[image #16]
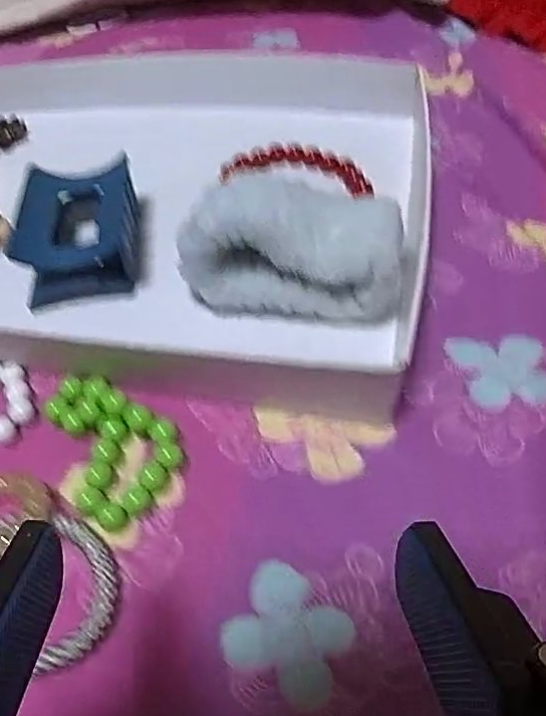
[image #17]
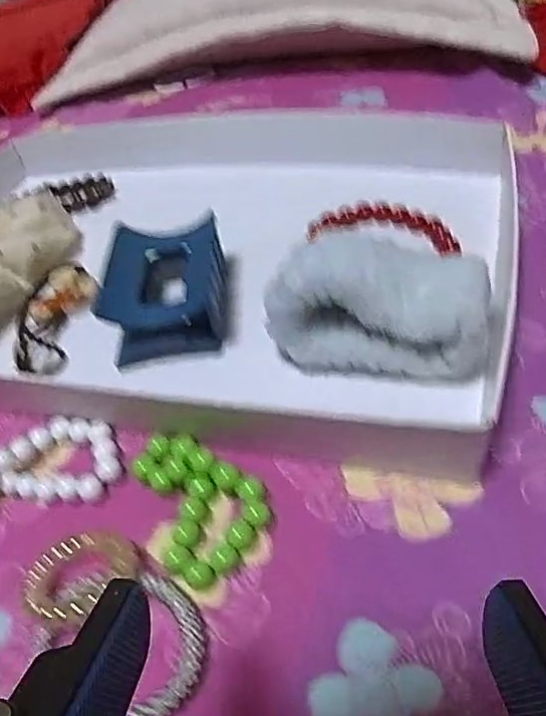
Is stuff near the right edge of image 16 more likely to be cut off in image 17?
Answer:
Yes
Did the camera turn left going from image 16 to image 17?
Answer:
Yes
